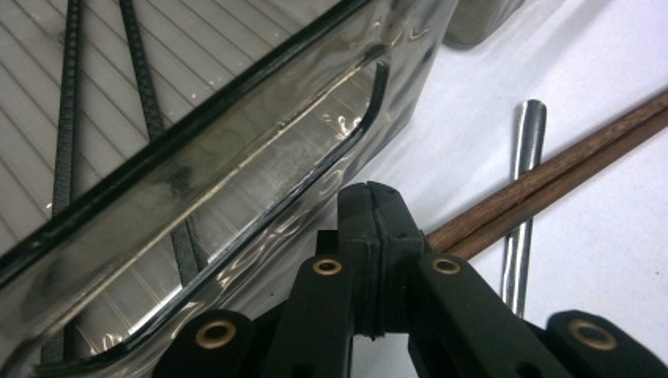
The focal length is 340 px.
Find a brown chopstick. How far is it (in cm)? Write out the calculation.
Position in the image: (490, 219)
Opposite edges: (546, 163), (565, 194)
Size in pixels = sqrt((565 - 546)^2 + (194 - 163)^2) = 36 px
Actual size ≈ 1.3 cm
Distance from the camera = focal length * actual size / size in pixels = 340 * 1.3 / 36 = 12.3 cm
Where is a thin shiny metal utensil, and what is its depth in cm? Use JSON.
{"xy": [531, 111], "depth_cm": 13.6}
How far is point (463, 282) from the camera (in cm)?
6.5
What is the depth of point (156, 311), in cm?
10.7
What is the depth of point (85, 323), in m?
0.105
